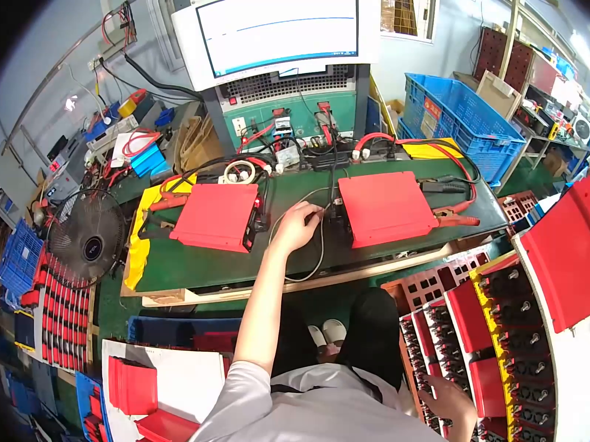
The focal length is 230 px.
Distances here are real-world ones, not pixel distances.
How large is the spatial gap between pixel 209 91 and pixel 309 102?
0.348m

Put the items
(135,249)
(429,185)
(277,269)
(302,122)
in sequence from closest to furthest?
(277,269) < (429,185) < (135,249) < (302,122)

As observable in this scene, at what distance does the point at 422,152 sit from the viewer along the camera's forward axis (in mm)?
662

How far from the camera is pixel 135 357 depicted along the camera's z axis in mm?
608

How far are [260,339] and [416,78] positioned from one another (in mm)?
1245

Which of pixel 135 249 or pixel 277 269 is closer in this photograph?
pixel 277 269

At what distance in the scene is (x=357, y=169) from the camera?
62.8cm

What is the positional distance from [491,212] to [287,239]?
603 mm

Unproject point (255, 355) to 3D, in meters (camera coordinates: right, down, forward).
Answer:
(-0.078, 0.248, 0.364)

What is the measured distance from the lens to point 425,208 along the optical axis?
45.4cm

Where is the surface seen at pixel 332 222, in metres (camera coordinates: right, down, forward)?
(0.085, 0.002, 0.509)

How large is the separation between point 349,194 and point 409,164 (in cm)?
29.8

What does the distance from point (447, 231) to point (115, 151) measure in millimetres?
1459

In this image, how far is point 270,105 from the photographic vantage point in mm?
720

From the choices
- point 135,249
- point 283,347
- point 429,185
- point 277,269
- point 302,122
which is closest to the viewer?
point 277,269

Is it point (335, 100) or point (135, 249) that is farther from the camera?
point (335, 100)

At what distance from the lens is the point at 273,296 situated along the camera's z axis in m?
0.427

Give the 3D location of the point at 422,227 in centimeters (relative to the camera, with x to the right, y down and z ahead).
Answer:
(27.0, 1.0, 42.8)

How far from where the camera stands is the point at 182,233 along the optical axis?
1.639 ft

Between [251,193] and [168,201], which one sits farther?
[168,201]

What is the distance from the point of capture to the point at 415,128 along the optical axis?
0.961 metres

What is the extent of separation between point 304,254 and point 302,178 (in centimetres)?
22.7

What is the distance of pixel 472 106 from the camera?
813 millimetres
